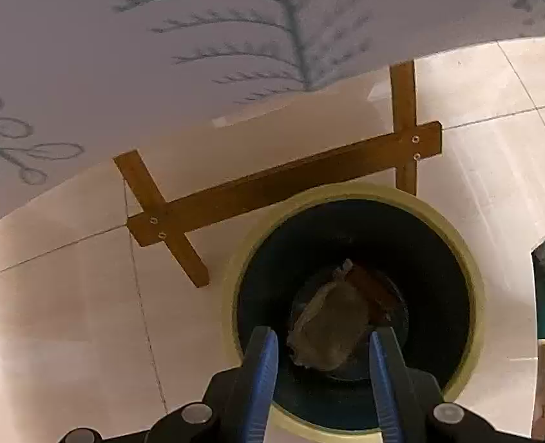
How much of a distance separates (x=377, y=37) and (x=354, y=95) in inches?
26.44

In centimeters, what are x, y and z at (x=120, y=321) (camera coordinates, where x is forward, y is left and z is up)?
(67.7, 28.3, -17.9)

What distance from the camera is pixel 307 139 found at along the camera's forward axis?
27.68 inches

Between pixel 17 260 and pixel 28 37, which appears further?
pixel 17 260

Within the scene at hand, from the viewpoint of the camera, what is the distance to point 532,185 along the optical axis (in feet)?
1.940

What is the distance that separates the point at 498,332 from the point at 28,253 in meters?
0.933

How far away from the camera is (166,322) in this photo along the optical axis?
66.2cm

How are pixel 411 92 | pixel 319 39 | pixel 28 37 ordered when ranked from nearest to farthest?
1. pixel 28 37
2. pixel 319 39
3. pixel 411 92

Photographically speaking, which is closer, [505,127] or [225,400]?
[225,400]

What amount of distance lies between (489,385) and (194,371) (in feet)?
1.595

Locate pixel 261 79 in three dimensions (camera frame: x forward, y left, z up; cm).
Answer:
(9.2, 0.3, 3.4)

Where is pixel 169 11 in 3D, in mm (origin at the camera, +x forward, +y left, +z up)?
(61, 19, 36)

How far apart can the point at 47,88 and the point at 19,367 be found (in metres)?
0.870

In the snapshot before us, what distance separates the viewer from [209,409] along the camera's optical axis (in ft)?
0.267

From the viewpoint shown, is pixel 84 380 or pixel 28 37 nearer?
pixel 28 37

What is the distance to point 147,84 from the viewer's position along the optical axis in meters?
0.080

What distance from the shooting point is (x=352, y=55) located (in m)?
0.092

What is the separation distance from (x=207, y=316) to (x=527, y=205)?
58.6 cm

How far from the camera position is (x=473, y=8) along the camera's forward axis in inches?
3.04

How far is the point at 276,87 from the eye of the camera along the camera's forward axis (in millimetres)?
98

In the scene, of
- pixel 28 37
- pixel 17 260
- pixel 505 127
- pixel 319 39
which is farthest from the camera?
pixel 17 260

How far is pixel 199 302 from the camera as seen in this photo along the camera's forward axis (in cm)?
66.2

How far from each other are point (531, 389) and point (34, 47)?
2.320ft
